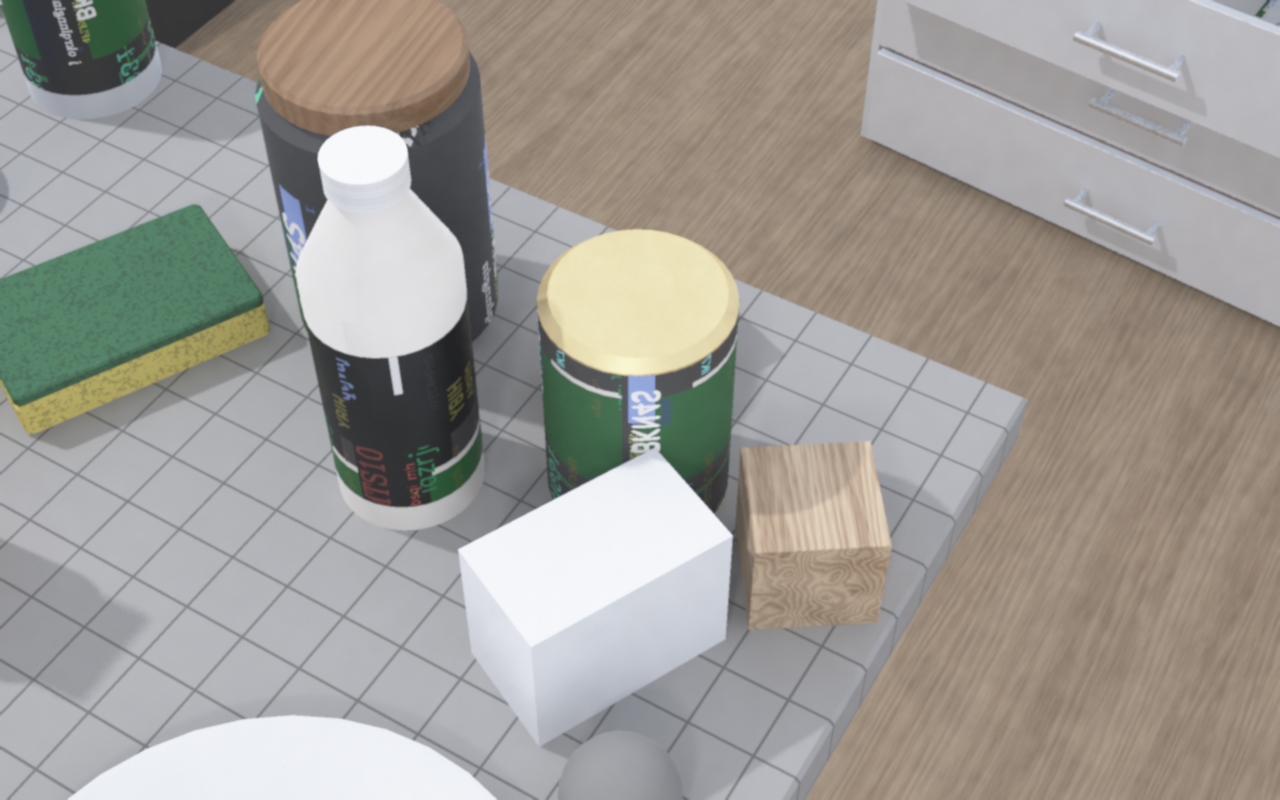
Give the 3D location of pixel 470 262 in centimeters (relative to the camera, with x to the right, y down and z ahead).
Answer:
(-7.1, -5.8, 72.2)

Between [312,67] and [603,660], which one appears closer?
[603,660]

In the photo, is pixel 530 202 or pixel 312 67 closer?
pixel 312 67

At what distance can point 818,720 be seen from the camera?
0.636 metres

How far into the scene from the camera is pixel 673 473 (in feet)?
2.063

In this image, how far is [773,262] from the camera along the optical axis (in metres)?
2.044

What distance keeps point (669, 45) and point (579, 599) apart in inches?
71.40

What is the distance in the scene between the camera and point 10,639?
2.161 feet

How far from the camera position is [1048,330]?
1.971 meters

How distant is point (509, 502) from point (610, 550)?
0.107m

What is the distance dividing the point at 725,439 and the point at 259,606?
7.55 inches

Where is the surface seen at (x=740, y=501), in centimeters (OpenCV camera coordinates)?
(3.9, 3.9, 66.8)

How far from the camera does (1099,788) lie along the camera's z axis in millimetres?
1586

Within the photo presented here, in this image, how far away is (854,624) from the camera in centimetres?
66.4

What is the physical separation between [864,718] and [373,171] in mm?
1161

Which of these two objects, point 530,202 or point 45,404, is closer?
point 45,404

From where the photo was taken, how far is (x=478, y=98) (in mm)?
681
